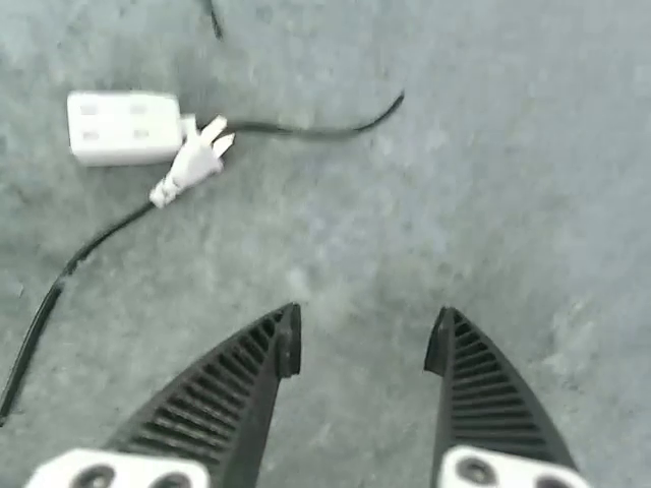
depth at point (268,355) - 11.1 centimetres
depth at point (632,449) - 28.4 centimetres
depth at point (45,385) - 21.3 centimetres
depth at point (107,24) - 24.1 centimetres
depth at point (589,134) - 31.0 centimetres
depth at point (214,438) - 8.4 centimetres
